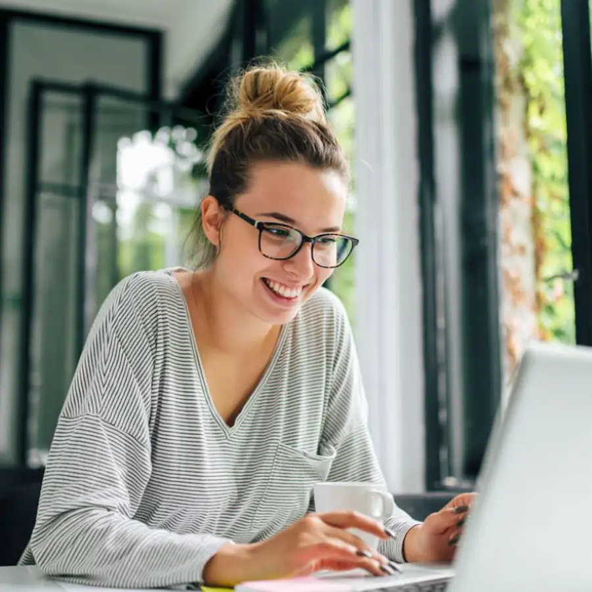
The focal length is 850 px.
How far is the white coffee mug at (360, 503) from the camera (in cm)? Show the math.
Endpoints: (314, 507), (394, 507)
Actual size ≈ 8.7 cm
Size in pixels = 394 - 314 = 80 px
Depth = focal length × actual size / size in pixels = 850 × 8.7 / 80 = 92.4 cm
